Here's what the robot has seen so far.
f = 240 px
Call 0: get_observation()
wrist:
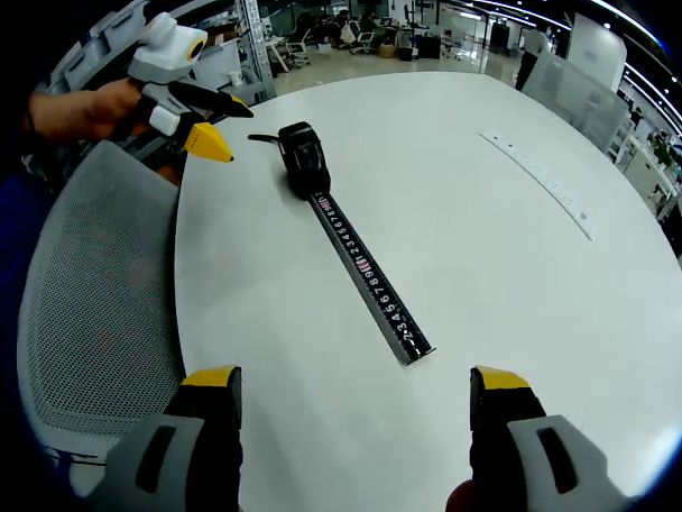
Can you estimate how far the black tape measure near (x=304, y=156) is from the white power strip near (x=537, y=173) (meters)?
Approximately 0.410 metres.
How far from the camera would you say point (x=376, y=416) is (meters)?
Approximately 0.169 metres.
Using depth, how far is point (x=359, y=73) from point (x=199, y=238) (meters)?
Approximately 3.704 metres.
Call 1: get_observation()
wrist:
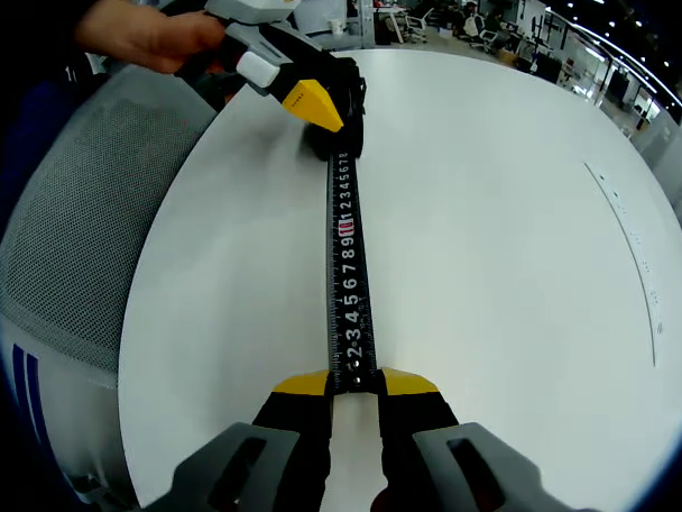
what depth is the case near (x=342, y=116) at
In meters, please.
Approximately 0.168 metres.
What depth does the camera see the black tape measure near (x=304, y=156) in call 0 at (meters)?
Approximately 0.262 metres.
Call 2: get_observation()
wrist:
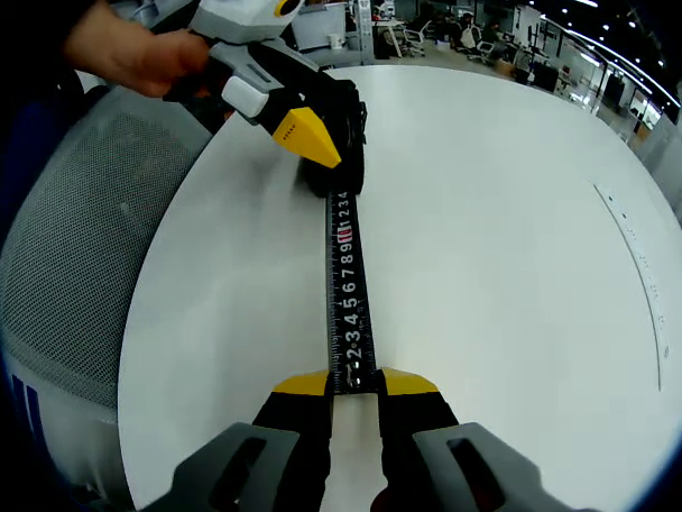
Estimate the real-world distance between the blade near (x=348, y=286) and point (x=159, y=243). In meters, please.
Approximately 0.221 metres.
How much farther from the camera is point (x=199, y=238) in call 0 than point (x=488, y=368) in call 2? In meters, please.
0.177 metres.
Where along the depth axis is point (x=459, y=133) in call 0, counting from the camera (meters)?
Approximately 0.375 metres.
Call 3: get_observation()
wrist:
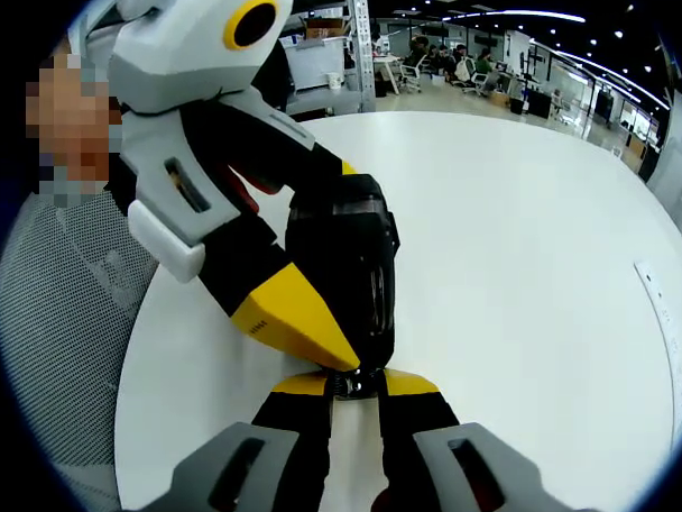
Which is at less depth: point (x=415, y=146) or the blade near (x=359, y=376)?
The blade near (x=359, y=376).
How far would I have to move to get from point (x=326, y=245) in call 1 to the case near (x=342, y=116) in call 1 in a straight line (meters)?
Approximately 0.106 metres.
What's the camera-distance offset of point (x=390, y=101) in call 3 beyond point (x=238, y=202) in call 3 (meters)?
Approximately 3.046 metres.
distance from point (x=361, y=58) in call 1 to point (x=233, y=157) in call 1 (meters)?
Approximately 0.369 metres.
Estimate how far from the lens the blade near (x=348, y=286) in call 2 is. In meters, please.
Approximately 0.140 metres.
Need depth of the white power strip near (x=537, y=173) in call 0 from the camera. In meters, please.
Approximately 0.309 metres.
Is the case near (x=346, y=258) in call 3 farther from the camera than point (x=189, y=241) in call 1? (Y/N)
N.
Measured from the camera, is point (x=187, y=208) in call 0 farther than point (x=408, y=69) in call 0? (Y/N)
N.
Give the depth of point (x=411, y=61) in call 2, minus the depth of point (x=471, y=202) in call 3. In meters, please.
2.608 metres.
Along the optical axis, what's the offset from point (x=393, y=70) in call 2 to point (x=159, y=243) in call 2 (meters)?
Approximately -0.192 metres.
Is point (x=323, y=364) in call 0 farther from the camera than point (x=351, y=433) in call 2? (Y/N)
Y.
